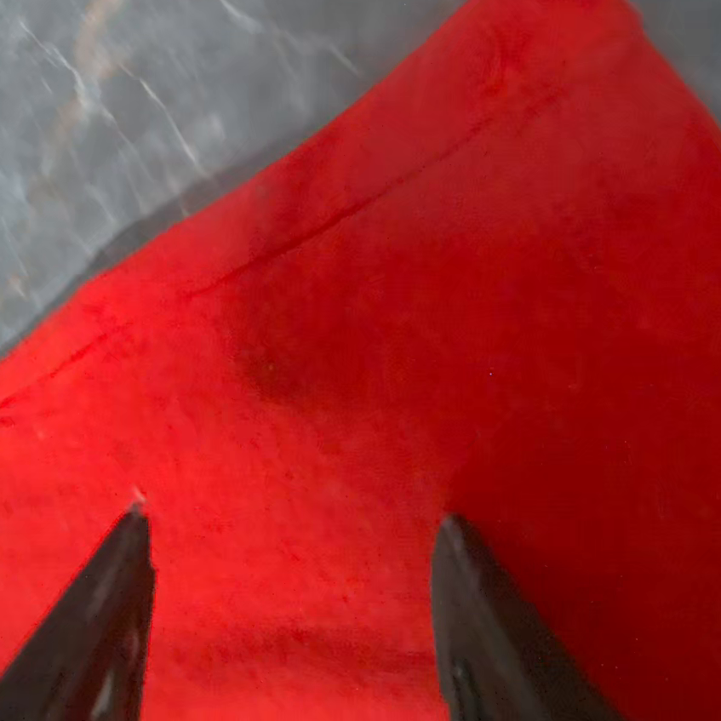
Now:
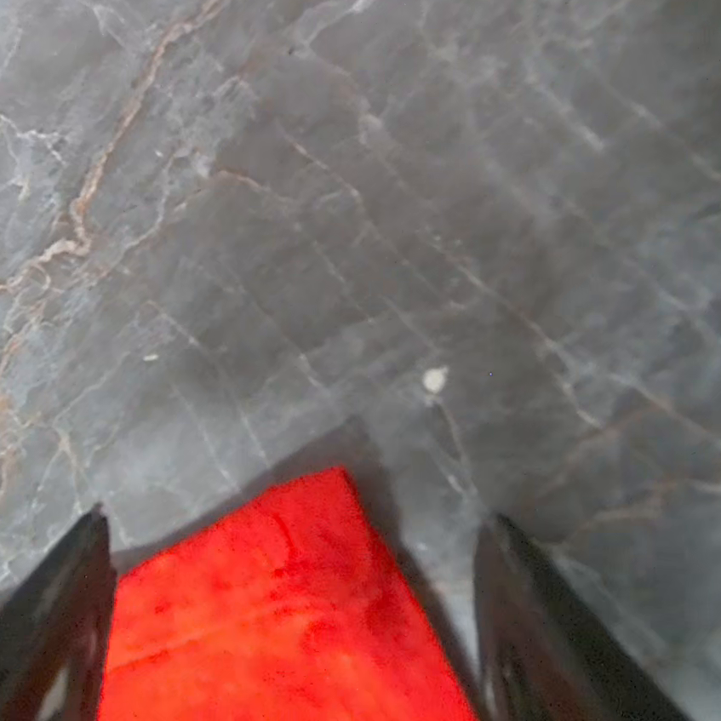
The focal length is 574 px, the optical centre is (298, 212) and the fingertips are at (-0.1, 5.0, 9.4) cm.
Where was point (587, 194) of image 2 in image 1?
out of view
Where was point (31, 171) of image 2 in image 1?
[312, 86]
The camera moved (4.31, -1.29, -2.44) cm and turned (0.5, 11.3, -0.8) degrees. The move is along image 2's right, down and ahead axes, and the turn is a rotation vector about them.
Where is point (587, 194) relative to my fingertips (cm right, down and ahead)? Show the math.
In image 1: out of view, so can't triangulate
Depth by eye ≈ 9.1 cm
Right of the camera = (x - centre x) × depth / focal length = (587 - 298) × 9.1 / 574 = 4.6 cm
Down from the camera = (y - centre y) × depth / focal length = (194 - 212) × 9.1 / 574 = -0.3 cm
From the fingertips = (right, down, depth) - fingertips = (4.6, -0.3, 9.1) - (-0.1, 5.0, 9.4) = (4.7, -5.3, -0.3) cm
Between the fingers? no
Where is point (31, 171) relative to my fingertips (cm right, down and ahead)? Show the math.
In image 1: (312, 86)
Lens distortion: small
With the camera's turn undone = (312, 86) rotated by (-0.5, -11.3, 0.8) degrees = (200, 89)
Shift in x = 200 - 31 = 169 px
Pixels from centre = 200 - 298 = -98 px
Depth = (focal length × move right - pixels from centre × move ahead) / shift = (574 × 4.31 - (-98) × (-2.44)) / 169 = (2473.94 - 239.12) / 169 = 2234.82 / 169 = 13.2 cm
Right of the camera = (x - centre x) × depth / focal length = (31 - 298) × 13.2 / 574 = -6.1 cm
Down from the camera = (y - centre y) × depth / focal length = (171 - 212) × 13.2 / 574 = -0.9 cm
From the fingertips = (right, down, depth) - fingertips = (-6.1, -0.9, 13.2) - (-0.1, 5.0, 9.4) = (-6.0, -5.9, 3.8) cm
Between the fingers? no
